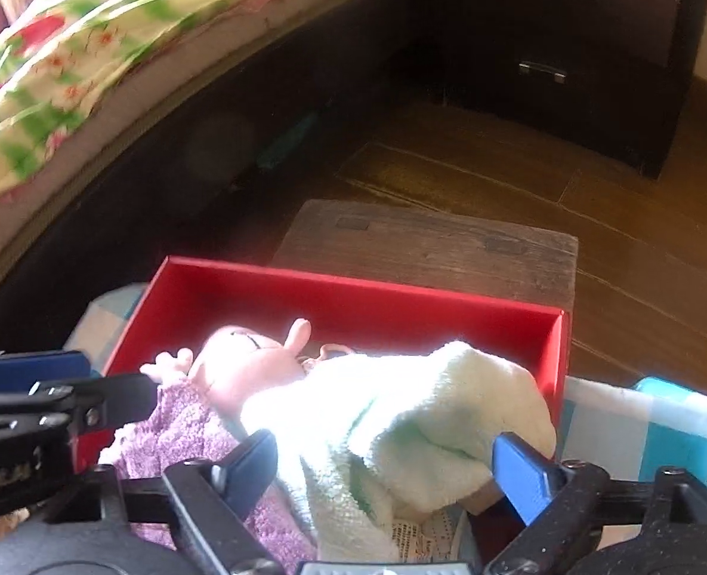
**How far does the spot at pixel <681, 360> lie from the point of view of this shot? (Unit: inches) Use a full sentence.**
From the lens, the spot at pixel <681, 360> is about 20.1 inches away.

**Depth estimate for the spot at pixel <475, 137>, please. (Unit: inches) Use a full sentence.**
From where the picture was taken, the spot at pixel <475, 137> is about 34.2 inches away.

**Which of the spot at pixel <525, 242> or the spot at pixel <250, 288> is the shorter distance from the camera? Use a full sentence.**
Between the spot at pixel <525, 242> and the spot at pixel <250, 288>, the one more in the foreground is the spot at pixel <250, 288>.

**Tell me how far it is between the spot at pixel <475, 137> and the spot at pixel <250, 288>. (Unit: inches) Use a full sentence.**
Measured in 3D, the distance from the spot at pixel <475, 137> to the spot at pixel <250, 288> is 28.4 inches.

